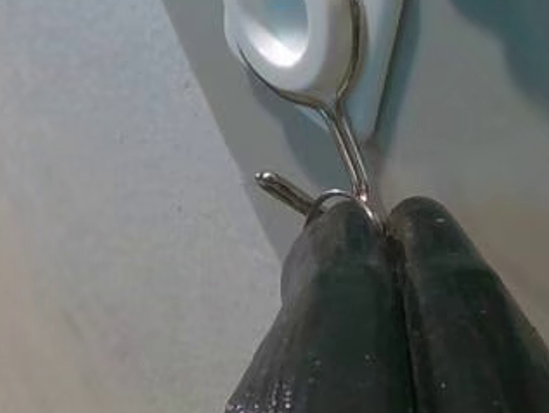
Quick one: depth of point x=489, y=30 (cm)? Write numbers in words.
nine centimetres
is point x=279, y=141 behind point x=132, y=163 depth-wise
nope
How far back from the lens is point x=103, y=16 (cm)? Write numbers in words.
twenty centimetres
